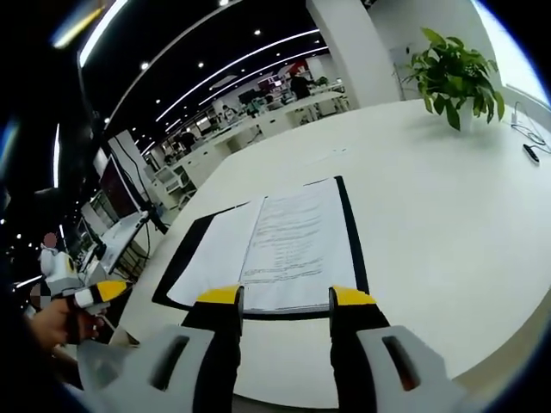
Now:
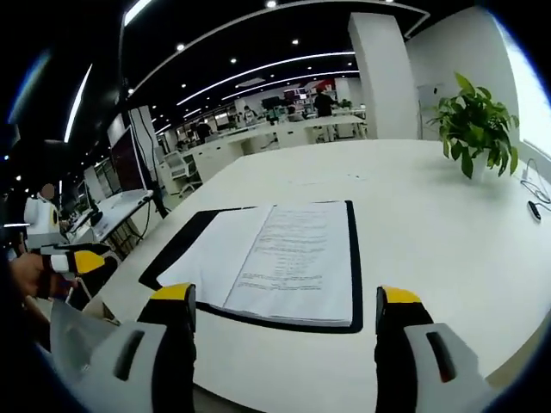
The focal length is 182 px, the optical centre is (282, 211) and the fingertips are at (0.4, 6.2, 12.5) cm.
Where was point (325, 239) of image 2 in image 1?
[320, 220]
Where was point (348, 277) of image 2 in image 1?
[347, 253]
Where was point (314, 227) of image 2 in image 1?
[307, 210]
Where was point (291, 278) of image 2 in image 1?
[291, 266]
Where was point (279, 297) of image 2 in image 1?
[281, 288]
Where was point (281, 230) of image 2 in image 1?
[276, 219]
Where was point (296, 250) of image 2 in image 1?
[292, 237]
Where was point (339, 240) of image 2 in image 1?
[333, 217]
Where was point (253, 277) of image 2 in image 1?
[255, 273]
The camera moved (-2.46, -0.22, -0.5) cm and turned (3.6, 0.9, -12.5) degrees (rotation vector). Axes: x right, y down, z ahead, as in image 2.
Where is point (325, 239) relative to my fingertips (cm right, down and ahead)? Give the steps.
Same point in image 1: (320, 220)
Lens distortion: too large to triangulate
Estimated depth ≈ 32.3 cm
Right of the camera ≈ 7.9 cm
Down from the camera ≈ 5.2 cm
From the fingertips = (right, down, depth) − fingertips = (7.9, 5.2, 32.3) − (0.4, 6.2, 12.5) = (7.5, -1.0, 19.8) cm
Between the fingers? no
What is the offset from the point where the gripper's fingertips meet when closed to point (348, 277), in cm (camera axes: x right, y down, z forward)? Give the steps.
Same point in image 1: (347, 253)
Lens distortion: too large to triangulate
Estimated depth ≈ 23.8 cm
Right of the camera ≈ 9.5 cm
Down from the camera ≈ 9.5 cm
From the fingertips = (right, down, depth) − fingertips = (9.5, 9.5, 23.8) − (0.4, 6.2, 12.5) = (9.1, 3.3, 11.3) cm
Between the fingers? no
